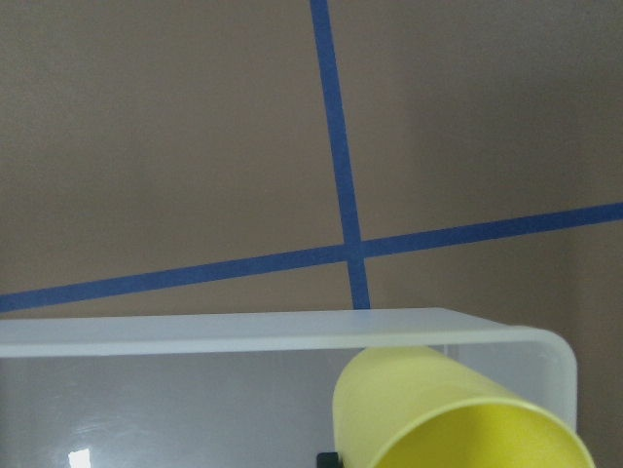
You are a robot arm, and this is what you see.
From the camera, how far is the spot at pixel <448, 27>? A rough figure will do.
=> 260 mm
how far away is the spot at pixel <189, 155> from the camera in this shot
A rough figure will do.
=> 260 mm
What's the camera depth reading for the spot at pixel <311, 76>? A rough figure will do.
=> 260 mm
Is distance camera to the spot at pixel <605, 183> smaller than 100 mm?
=> no
distance camera the spot at pixel <566, 89>
A rough figure will do.
=> 261 mm
The spot at pixel <552, 125> is less than 600 mm from camera, true?
=> yes
In this picture, how far from the camera is the spot at pixel <50, 300>? A rough figure will do.
=> 260 mm
